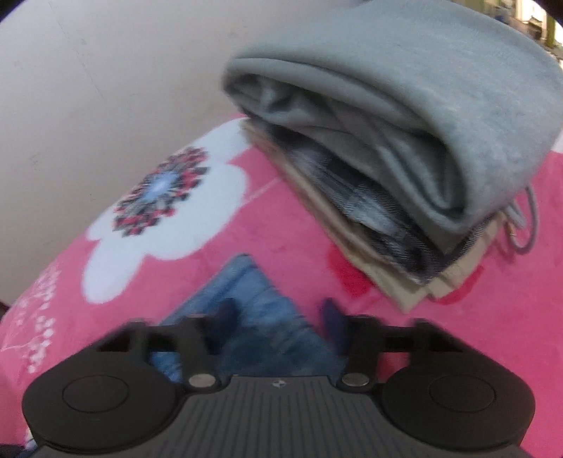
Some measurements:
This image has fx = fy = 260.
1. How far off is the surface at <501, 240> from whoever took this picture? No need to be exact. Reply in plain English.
The z-distance from the camera to the surface at <501, 240> is 154 millimeters.
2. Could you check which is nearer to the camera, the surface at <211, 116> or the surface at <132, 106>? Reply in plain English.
Looking at the surface at <211, 116> and the surface at <132, 106>, the camera sits closer to the surface at <132, 106>.
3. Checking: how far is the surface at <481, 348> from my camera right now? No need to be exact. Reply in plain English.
The depth of the surface at <481, 348> is 125 millimeters.
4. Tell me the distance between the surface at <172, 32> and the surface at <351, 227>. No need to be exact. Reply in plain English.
The distance from the surface at <172, 32> to the surface at <351, 227> is 966 millimeters.
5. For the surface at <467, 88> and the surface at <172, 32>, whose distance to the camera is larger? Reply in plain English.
Comparing how far the surface at <467, 88> and the surface at <172, 32> are from the camera, the farther is the surface at <172, 32>.
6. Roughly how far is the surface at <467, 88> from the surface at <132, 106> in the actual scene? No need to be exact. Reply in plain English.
The vector from the surface at <467, 88> to the surface at <132, 106> has a length of 1013 millimeters.
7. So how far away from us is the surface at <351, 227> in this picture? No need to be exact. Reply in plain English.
From where the picture was taken, the surface at <351, 227> is about 159 millimeters away.
